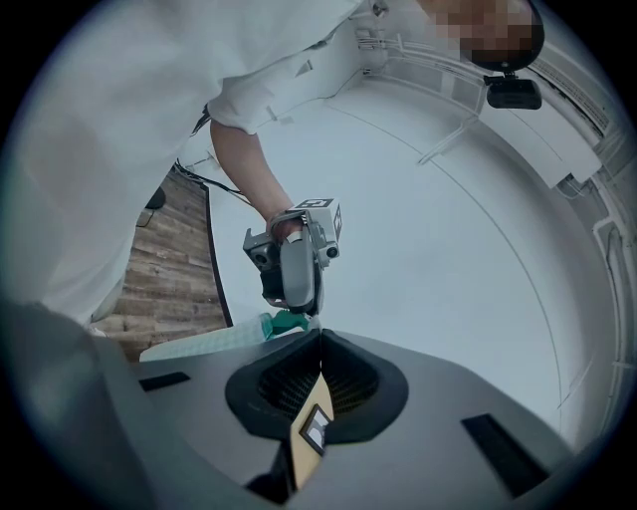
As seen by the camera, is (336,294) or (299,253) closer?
(299,253)

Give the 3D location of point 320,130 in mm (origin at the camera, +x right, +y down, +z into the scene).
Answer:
(-3, -1369, 1369)

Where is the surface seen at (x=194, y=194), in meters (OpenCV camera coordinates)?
(-1.757, -0.850, 1.637)

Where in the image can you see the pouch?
[204,343]

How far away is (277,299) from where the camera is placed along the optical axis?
214 mm

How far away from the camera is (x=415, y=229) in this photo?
84.7cm

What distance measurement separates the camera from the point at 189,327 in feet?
2.684

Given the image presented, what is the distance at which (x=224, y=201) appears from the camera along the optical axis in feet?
5.270

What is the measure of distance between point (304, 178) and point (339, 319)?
3.821ft

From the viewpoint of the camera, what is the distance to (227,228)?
143.9 cm

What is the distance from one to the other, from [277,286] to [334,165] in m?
1.272

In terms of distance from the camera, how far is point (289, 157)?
1401 millimetres

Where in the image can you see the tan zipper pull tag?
[311, 434]

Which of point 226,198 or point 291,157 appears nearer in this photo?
point 291,157

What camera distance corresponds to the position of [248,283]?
45.86 inches

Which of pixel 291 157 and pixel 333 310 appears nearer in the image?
pixel 333 310

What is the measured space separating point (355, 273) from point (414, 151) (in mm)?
1105

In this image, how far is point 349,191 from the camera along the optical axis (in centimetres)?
106.4

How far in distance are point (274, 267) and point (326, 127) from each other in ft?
6.037
